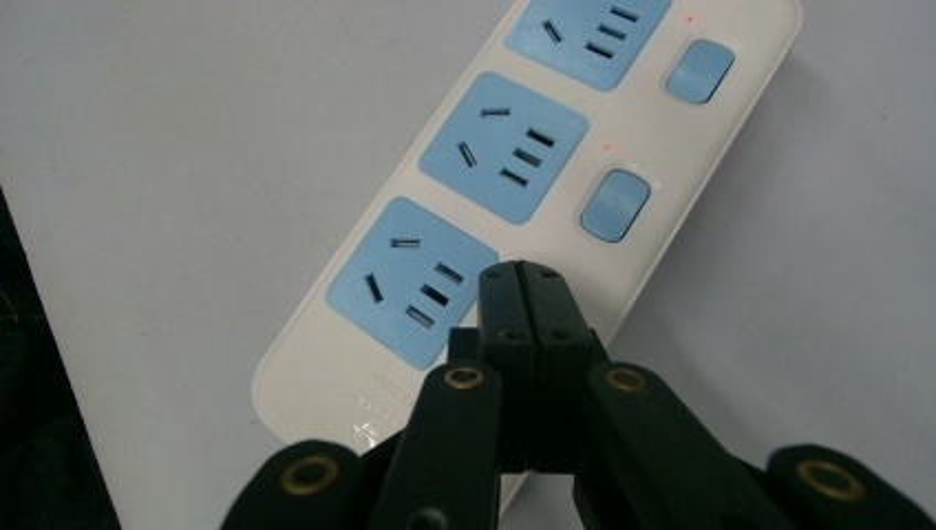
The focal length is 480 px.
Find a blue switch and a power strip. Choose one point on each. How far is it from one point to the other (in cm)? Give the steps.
Blue switch: pixel (707, 60), depth: about 12.0 cm
Power strip: pixel (555, 171), depth: about 12.0 cm
Difference in the image plane: about 4.8 cm
Depth difference = 12.0 - 12.0 = 0.0 cm
Total distance = sqrt(difference in the image plane^2 + depth difference^2) = sqrt(4.8^2 + 0.0^2) = 4.8 cm
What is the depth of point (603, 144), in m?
0.119
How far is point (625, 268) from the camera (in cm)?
11.1
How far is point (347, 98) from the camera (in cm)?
17.3
